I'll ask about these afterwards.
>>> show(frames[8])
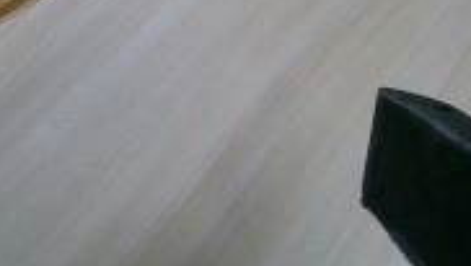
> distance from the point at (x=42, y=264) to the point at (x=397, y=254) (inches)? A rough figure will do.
4 inches.
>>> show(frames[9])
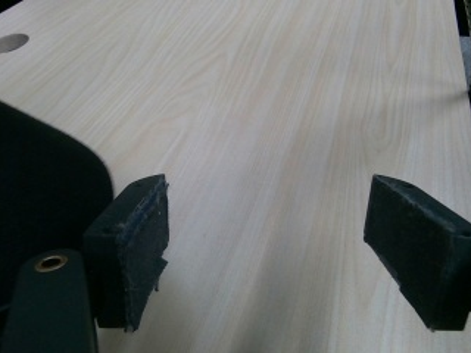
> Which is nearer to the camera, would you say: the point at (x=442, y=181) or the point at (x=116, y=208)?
The point at (x=116, y=208).
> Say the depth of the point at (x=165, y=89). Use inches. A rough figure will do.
12 inches.
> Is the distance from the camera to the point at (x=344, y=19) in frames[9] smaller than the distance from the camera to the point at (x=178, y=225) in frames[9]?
No.
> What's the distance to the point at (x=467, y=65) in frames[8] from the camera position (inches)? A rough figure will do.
7 inches.
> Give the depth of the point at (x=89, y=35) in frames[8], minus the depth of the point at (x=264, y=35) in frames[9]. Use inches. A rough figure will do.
-8 inches.
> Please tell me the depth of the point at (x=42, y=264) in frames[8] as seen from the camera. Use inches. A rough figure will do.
5 inches.
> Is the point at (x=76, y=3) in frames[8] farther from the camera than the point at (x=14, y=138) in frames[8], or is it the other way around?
The point at (x=76, y=3) in frames[8].
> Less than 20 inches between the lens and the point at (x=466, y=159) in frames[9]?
Yes.
